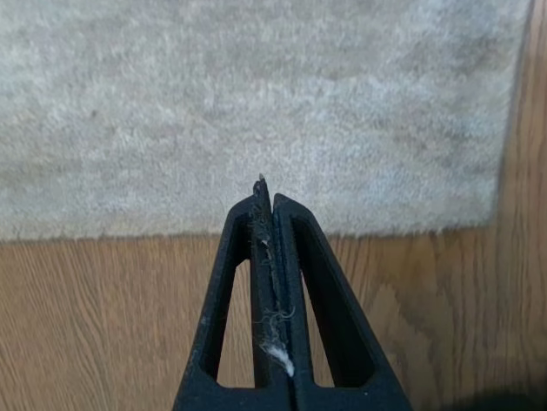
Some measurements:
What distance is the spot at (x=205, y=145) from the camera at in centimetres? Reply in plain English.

Measured from the camera, the spot at (x=205, y=145) is 47.4 cm away.

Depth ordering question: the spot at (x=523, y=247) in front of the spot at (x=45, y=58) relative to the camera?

nope

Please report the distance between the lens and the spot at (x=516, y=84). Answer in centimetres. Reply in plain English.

The spot at (x=516, y=84) has a depth from the camera of 48.1 cm.

